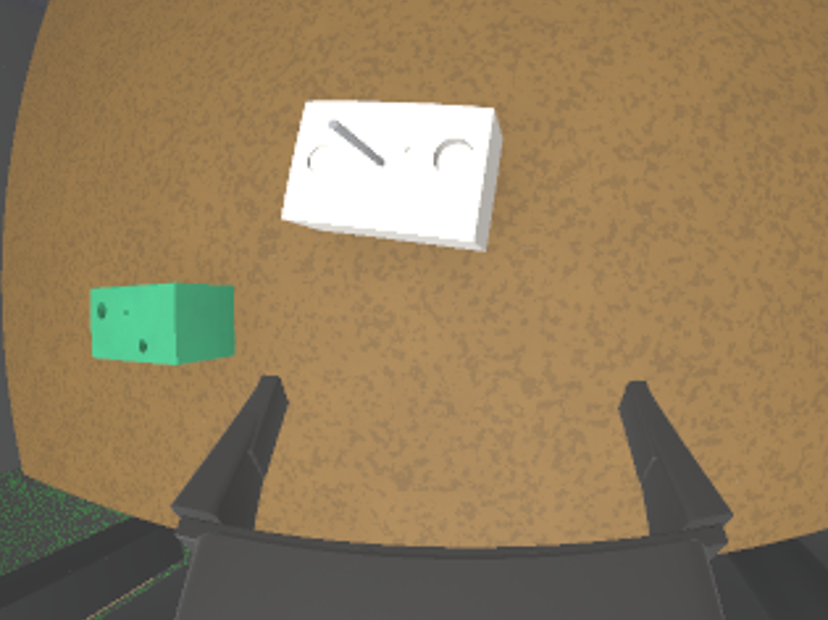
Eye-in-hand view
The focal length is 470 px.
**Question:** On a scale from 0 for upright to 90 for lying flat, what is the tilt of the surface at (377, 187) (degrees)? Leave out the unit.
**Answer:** 90

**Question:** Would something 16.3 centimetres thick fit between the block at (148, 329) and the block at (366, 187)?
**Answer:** nope

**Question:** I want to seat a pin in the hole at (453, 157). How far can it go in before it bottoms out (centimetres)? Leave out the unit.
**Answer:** 1.1

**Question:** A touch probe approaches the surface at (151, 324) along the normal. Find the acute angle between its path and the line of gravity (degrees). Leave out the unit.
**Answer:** 0

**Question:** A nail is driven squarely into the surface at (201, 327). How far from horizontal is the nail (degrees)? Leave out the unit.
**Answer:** 0

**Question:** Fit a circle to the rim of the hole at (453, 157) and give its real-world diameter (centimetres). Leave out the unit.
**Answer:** 2.5

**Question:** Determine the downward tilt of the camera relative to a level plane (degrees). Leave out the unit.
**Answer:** 74

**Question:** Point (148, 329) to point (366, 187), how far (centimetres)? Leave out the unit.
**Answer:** 19.6

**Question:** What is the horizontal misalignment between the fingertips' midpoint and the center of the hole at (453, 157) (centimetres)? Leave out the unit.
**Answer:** 11.6

